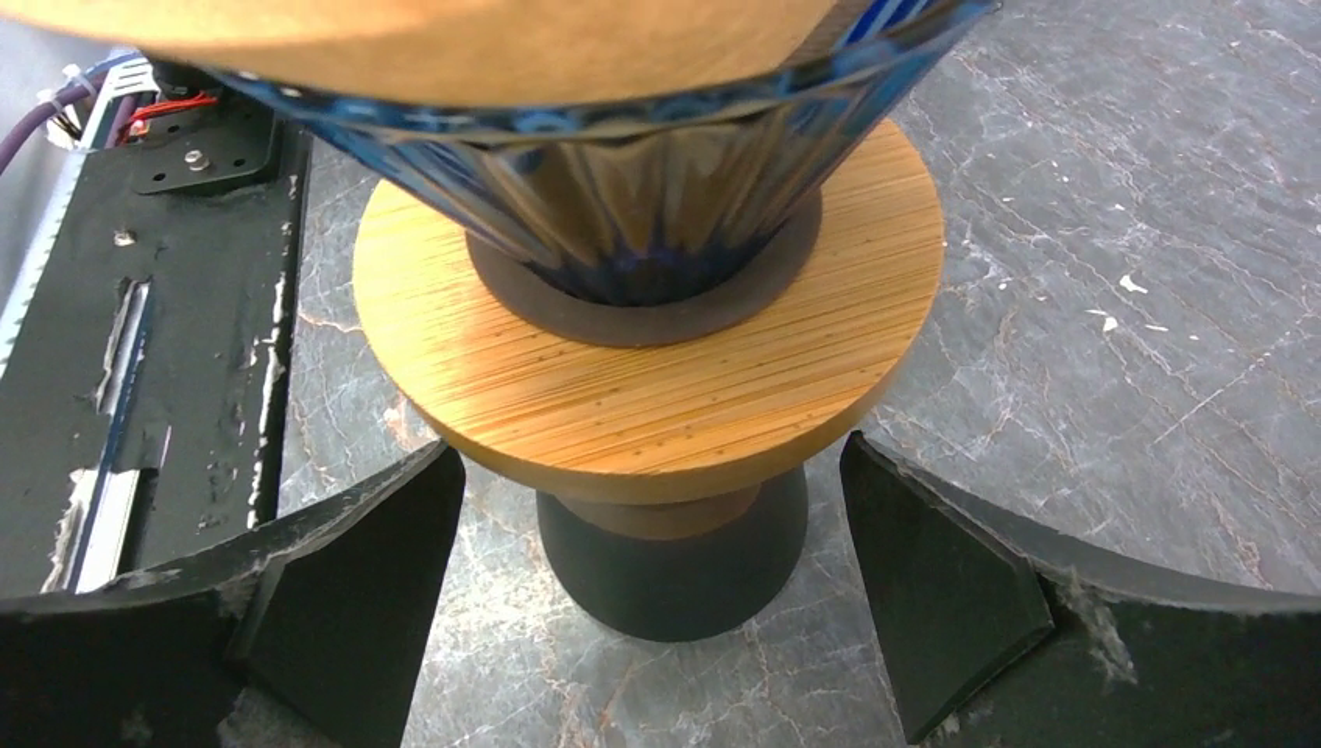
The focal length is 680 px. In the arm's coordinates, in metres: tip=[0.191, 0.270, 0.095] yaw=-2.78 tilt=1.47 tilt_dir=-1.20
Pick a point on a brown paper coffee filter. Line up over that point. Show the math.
Brown paper coffee filter: pixel (460, 53)
Where the gripper would land: (650, 451)
Gap right in the image ~ -0.008 m
Gap up in the image ~ -0.023 m (measured parallel to the ground, though from here the point appears above the landing spot)
Image right, in the arm's axes = (cos(yaw), sin(yaw)) = (cos(-2.78), sin(-2.78)) = (-0.935, -0.354)
Image up, in the arm's axes = (-sin(yaw), cos(yaw)) = (0.354, -0.935)
Move = gap right * image right + gap up * image up = -0.008 * (-0.935, -0.354) + (-0.023) * (0.354, -0.935) = (-0.001, 0.024) m
Goal = tip + move = (0.191, 0.270) + (-0.001, 0.024) = (0.190, 0.294) m
Distance to move = sqrt((-0.001)**2 + 0.024**2) = 0.024 m
Lined up before the move (within 0.02 m)? 0.024 >= 0.02, so no
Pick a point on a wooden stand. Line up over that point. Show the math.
Wooden stand: pixel (653, 435)
Where the gripper would land: (650, 451)
Gap right in the image ~ 0.004 m
Gap up in the image ~ -0.024 m (measured parallel to the ground, though from here the point appears above the landing spot)
Image right, in the arm's axes = (cos(yaw), sin(yaw)) = (cos(-2.78), sin(-2.78)) = (-0.935, -0.354)
Image up, in the arm's axes = (-sin(yaw), cos(yaw)) = (0.354, -0.935)
Move = gap right * image right + gap up * image up = 0.004 * (-0.935, -0.354) + (-0.024) * (0.354, -0.935) = (-0.012, 0.021) m
Goal = tip + move = (0.191, 0.270) + (-0.012, 0.021) = (0.179, 0.291) m
Distance to move = sqrt((-0.012)**2 + 0.021**2) = 0.024 m
Lined up before the move (within 0.02 m)? 0.024 >= 0.02, so no
